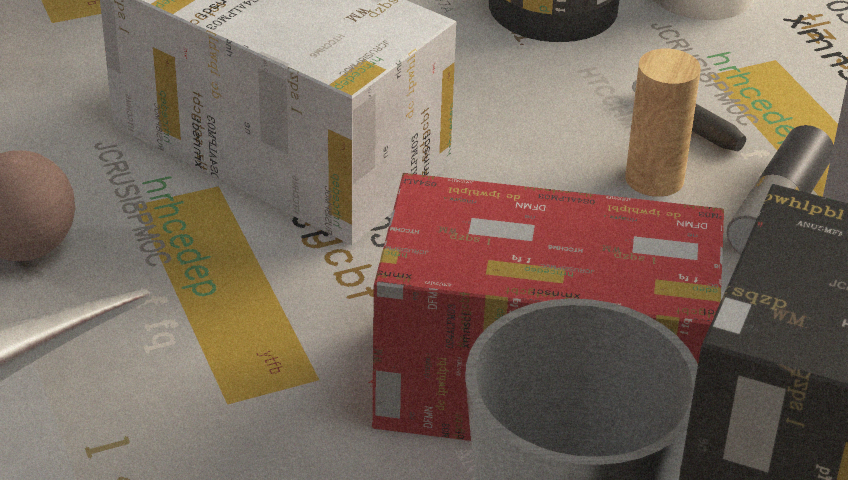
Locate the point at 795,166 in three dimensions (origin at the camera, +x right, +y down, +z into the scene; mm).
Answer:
(150, -30, 738)

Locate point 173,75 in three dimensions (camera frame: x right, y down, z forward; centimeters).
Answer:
(-10.1, -6.6, 73.7)

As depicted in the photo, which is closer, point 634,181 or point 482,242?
point 482,242

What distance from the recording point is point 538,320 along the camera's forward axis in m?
0.555

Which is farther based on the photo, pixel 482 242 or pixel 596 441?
pixel 482 242

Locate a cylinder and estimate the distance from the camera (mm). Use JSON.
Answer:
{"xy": [662, 121], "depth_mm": 729}

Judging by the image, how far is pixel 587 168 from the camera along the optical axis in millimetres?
767

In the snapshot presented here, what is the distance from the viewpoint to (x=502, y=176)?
0.762 metres

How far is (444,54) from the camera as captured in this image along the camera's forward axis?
723 millimetres

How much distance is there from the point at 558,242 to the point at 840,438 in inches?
8.64

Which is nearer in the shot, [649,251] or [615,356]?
[615,356]

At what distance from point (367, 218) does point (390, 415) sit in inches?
4.34

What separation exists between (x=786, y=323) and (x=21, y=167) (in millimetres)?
363

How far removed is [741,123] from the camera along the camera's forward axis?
79.5 centimetres

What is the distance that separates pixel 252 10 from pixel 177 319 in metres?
0.128

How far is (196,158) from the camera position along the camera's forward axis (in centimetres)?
75.7

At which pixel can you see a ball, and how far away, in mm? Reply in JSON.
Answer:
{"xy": [32, 205], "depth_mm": 686}

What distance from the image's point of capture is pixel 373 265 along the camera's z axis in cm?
71.6

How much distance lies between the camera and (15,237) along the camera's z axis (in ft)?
2.255
